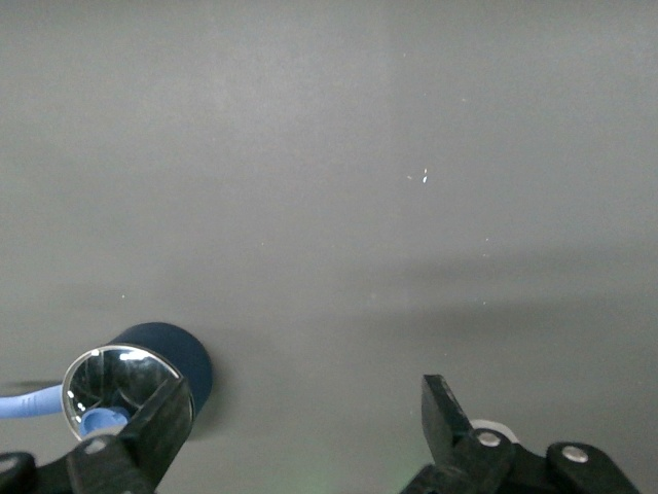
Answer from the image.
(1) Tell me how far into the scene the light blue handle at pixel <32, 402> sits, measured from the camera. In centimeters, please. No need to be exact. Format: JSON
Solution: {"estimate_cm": 51}
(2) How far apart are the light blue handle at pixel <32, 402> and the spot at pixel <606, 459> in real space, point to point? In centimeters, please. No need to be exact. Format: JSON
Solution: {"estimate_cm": 63}
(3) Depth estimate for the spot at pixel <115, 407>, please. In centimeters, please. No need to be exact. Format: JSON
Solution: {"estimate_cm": 49}
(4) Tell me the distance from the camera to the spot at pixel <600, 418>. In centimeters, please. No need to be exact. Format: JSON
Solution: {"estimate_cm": 56}
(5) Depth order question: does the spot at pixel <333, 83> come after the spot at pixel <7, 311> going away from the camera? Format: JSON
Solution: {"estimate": false}
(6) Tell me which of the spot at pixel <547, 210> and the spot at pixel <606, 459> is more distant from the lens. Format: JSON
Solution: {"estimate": "spot at pixel <547, 210>"}
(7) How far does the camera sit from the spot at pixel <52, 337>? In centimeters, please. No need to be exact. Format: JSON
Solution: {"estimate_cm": 59}
